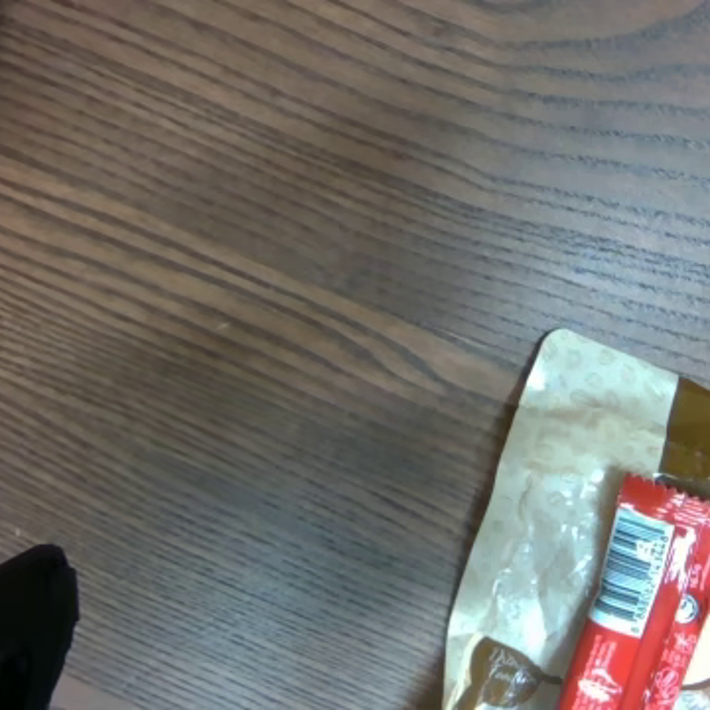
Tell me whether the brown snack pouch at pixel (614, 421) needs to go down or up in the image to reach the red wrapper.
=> down
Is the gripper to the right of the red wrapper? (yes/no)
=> No
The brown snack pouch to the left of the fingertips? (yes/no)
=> No
